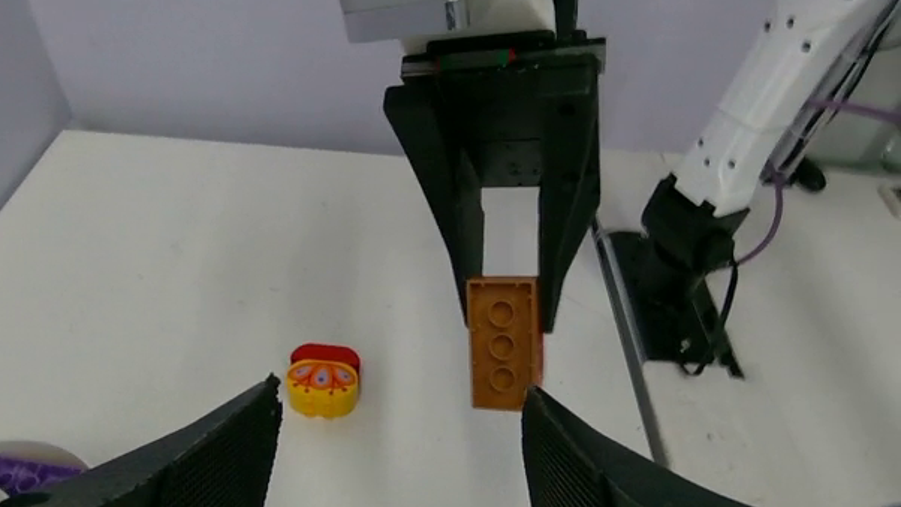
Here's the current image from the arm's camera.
**Question:** In this photo, which edge of the held brick located at x=505, y=341 faces toward the purple lego located at x=26, y=476: right or left?
**Answer:** left

**Question:** After rotating this photo by 180 degrees, is the held brick located at x=505, y=341 to the left or right of the purple lego located at x=26, y=476?
**Answer:** left

**Question:** With a depth crop keeping only points closer than some threshold, which of the held brick located at x=505, y=341 or the yellow-and-red lego located at x=325, y=383 could be kept while the other is removed?
**Answer:** the held brick

**Question:** Would moving the gripper right in the camera's view bring it closer to the yellow-and-red lego located at x=325, y=383?
**Answer:** no

**Question:** Reading the photo row by row from the bottom, which of the purple lego located at x=26, y=476 or the held brick located at x=505, y=341 would you reach first?
**Answer:** the purple lego

